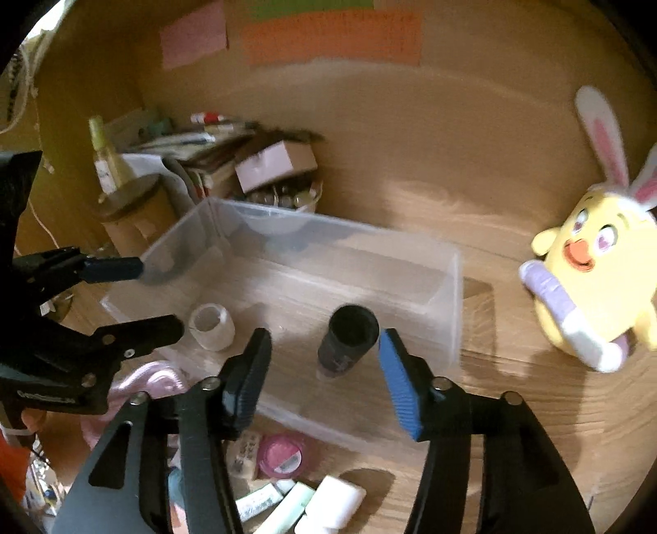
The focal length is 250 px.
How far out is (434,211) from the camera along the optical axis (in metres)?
0.289

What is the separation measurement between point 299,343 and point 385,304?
0.297 feet

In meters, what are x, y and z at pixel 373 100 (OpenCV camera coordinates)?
(0.053, -0.186, 0.225)

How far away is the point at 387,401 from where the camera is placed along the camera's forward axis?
17.4 cm

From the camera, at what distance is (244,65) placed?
9.17 inches

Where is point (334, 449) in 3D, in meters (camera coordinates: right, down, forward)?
(0.007, 0.128, 0.150)

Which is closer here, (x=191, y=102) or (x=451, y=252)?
(x=451, y=252)

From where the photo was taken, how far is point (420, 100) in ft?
0.677

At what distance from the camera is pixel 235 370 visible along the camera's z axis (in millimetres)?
83

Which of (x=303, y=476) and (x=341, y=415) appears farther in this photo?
(x=341, y=415)

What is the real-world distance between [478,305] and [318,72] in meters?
0.312

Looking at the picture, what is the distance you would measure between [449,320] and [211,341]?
18.3 cm

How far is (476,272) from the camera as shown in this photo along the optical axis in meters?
0.265

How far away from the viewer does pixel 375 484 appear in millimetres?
128

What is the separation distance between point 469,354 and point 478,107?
0.247m

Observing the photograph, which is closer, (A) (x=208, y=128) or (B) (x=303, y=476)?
(B) (x=303, y=476)

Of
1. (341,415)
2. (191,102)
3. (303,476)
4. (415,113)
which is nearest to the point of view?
(303,476)

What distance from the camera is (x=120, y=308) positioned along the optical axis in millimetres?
163

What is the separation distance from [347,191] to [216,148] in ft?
0.565

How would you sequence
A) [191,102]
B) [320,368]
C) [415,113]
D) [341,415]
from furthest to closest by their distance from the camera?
[191,102] > [415,113] > [320,368] > [341,415]

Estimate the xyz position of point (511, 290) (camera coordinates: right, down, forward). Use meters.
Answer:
(0.227, 0.022, 0.243)

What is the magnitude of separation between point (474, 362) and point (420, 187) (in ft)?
0.669

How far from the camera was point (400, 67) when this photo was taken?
0.187m
